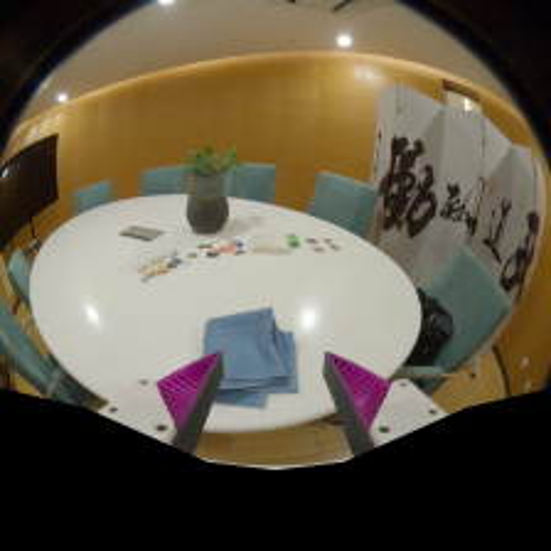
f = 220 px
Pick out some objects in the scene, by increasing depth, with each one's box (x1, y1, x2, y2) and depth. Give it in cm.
- blue folded cloth: [204, 307, 298, 408]; 42.3 cm
- black backpack: [403, 288, 453, 367]; 66.2 cm
- green plant: [184, 145, 244, 177]; 74.3 cm
- dark gray vase: [187, 172, 229, 234]; 86.4 cm
- gray notebook: [121, 226, 165, 241]; 95.6 cm
- teal chair: [307, 172, 379, 239]; 141.4 cm
- teal chair: [224, 162, 278, 204]; 171.6 cm
- teal chair: [143, 165, 187, 197]; 172.7 cm

